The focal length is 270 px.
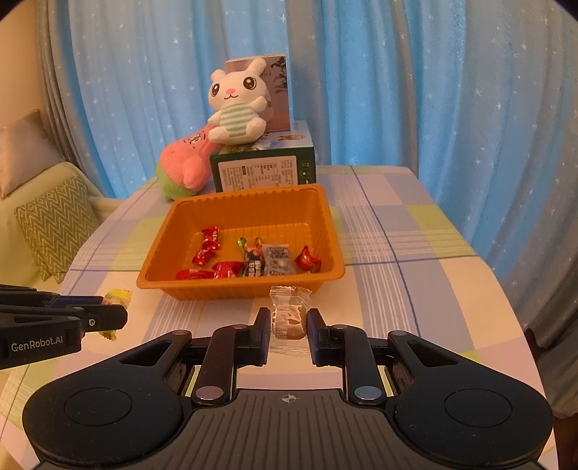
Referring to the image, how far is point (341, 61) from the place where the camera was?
1.971ft

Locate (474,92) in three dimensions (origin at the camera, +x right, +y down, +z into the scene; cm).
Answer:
(50.9, -43.2, 51.5)

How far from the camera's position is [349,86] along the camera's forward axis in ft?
2.189

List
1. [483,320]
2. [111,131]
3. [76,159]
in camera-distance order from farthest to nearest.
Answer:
[76,159], [111,131], [483,320]

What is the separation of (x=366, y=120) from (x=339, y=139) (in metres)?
0.104

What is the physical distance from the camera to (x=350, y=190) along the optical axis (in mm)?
587

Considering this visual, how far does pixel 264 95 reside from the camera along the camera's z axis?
470 millimetres

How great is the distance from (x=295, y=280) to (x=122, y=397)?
264 mm

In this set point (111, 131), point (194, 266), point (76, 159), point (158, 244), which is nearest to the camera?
point (158, 244)

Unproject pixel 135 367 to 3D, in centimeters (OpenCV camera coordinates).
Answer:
(-4.3, 3.3, 6.2)

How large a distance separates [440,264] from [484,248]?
66.5 cm

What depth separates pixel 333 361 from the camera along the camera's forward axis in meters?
0.091

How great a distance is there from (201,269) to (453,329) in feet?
1.238

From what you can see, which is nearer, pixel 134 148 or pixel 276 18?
pixel 276 18

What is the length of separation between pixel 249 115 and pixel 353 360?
0.493m

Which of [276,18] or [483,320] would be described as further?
[276,18]

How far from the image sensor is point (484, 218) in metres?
0.724

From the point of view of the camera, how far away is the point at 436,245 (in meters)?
0.421

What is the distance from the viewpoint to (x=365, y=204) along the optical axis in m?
0.537

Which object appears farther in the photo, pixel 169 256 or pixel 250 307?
pixel 169 256

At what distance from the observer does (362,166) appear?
693 mm

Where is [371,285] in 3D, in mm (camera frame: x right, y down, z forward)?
(118, 50, 369)

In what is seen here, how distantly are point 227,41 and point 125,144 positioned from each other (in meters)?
0.706
